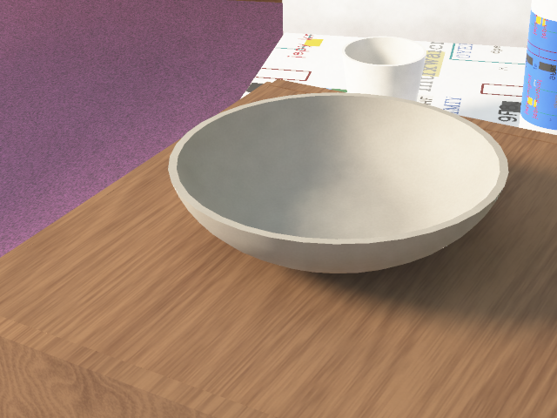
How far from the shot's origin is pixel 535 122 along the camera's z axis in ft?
3.458

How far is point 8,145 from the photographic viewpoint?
3.007 meters

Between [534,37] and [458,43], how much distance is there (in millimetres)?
396

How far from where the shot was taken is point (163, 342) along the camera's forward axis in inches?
13.18

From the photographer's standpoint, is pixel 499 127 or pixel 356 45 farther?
pixel 356 45

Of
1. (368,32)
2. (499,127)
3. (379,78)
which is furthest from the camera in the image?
(368,32)

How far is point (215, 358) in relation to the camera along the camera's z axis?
0.327 meters

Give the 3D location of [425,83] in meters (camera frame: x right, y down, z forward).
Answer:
(0.174, -0.149, 1.262)

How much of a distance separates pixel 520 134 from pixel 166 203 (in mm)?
160

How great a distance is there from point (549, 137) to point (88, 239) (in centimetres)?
20.5

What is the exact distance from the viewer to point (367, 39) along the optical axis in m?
1.130

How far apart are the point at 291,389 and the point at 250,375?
0.046ft

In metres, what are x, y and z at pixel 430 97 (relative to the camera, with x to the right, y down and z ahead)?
(0.175, -0.129, 1.225)

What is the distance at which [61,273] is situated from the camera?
0.372 m

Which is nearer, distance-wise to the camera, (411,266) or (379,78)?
(411,266)

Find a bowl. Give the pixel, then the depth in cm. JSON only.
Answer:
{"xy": [338, 179], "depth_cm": 42.2}

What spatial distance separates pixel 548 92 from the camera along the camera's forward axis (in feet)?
3.383

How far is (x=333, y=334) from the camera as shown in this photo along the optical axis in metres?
0.337
